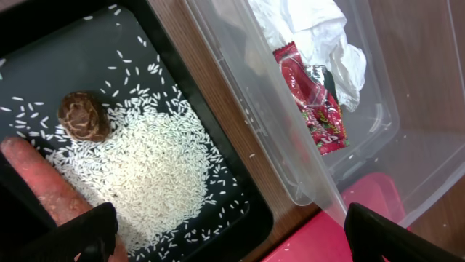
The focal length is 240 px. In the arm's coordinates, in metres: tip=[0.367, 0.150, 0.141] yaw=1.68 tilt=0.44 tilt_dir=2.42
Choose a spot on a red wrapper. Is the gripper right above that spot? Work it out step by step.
Red wrapper: at (318, 106)
Spot straight below the gripper: (182, 141)
Error right in the picture ≈ 0.131 m
Error up in the picture ≈ 0.036 m
Picture right, in the arm's axes = (cos(yaw), sin(yaw)) = (cos(1.68), sin(1.68)) = (-0.109, 0.994)
Picture up, in the arm's axes = (-sin(yaw), cos(yaw)) = (-0.994, -0.109)
Move = error right * picture right + error up * picture up = 0.131 * (-0.109, 0.994) + 0.036 * (-0.994, -0.109) = (-0.050, 0.126) m
Target = tip + move = (0.367, 0.150) + (-0.050, 0.126) = (0.317, 0.276) m
Distance to move = sqrt((-0.050)^2 + 0.126^2) = 0.136 m
Lined up (within 0.02 m)? 0.136 >= 0.02, so no
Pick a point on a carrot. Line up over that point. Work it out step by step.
Carrot: at (62, 200)
Spot straight below the gripper: (182, 141)
Error right in the picture ≈ -0.101 m
Error up in the picture ≈ -0.040 m
Picture right, in the arm's axes = (cos(yaw), sin(yaw)) = (cos(1.68), sin(1.68)) = (-0.109, 0.994)
Picture up, in the arm's axes = (-sin(yaw), cos(yaw)) = (-0.994, -0.109)
Move = error right * picture right + error up * picture up = -0.101 * (-0.109, 0.994) + (-0.040) * (-0.994, -0.109) = (0.051, -0.096) m
Target = tip + move = (0.367, 0.150) + (0.051, -0.096) = (0.418, 0.054) m
Distance to move = sqrt(0.051^2 + (-0.096)^2) = 0.109 m
Lined up before the move (within 0.02 m)? 0.109 >= 0.02, so no
